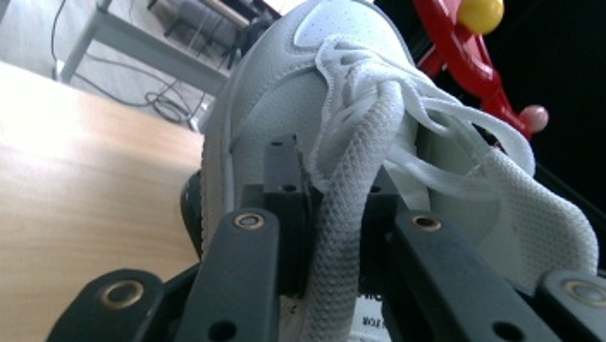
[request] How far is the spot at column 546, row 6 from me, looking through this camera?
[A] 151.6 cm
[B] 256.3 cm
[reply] A
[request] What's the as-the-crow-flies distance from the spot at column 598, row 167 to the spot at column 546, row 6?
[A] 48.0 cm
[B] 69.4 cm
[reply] B
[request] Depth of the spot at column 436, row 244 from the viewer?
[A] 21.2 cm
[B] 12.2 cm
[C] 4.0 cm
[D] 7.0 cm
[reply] D
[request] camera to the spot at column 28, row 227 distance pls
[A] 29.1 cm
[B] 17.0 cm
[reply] A
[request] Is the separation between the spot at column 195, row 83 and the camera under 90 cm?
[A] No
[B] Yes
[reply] A
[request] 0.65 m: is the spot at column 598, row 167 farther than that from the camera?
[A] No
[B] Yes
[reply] B
